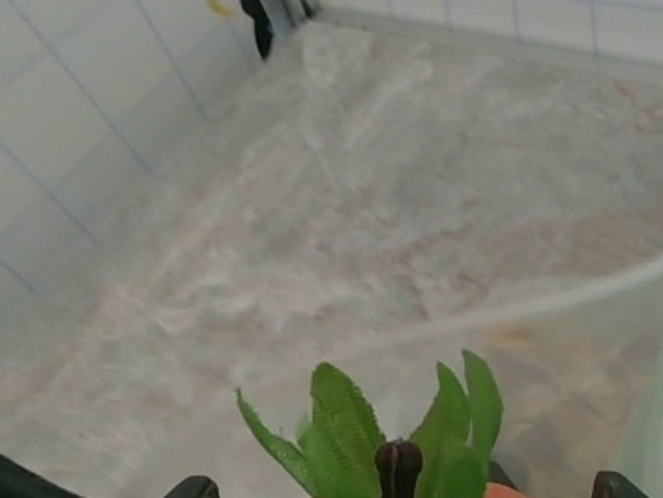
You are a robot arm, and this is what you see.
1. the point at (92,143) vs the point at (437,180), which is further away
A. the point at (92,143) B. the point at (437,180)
A.
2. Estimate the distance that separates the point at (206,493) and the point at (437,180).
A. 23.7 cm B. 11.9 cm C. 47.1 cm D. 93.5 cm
C.
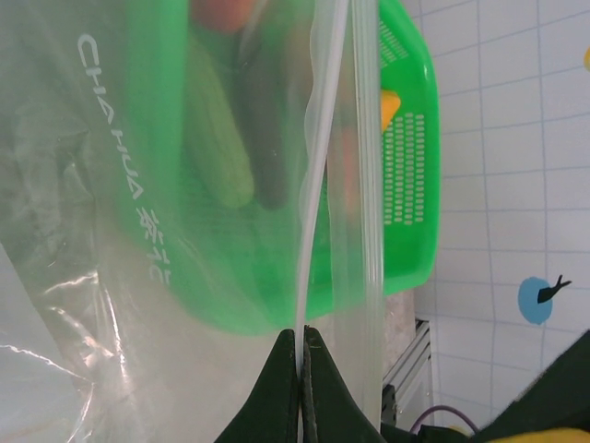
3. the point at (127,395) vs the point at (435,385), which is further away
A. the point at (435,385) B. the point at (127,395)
A.
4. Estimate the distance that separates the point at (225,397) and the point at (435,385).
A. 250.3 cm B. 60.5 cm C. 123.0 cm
B.
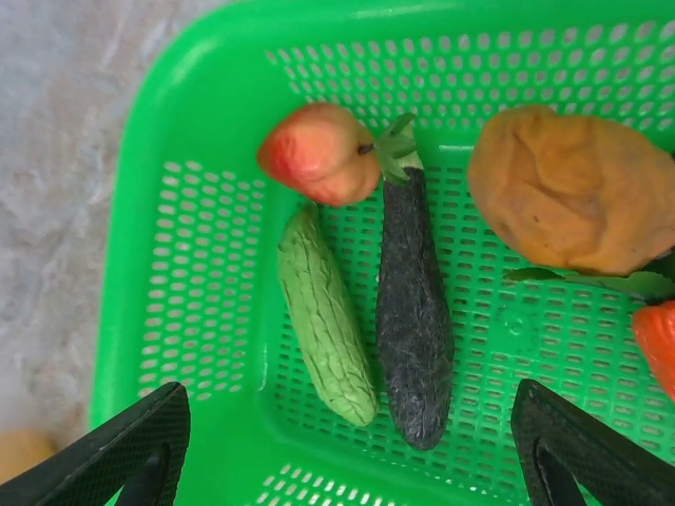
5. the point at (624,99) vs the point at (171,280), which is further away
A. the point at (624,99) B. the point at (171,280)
B.
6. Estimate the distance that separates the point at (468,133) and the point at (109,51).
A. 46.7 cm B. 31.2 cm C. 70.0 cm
B.
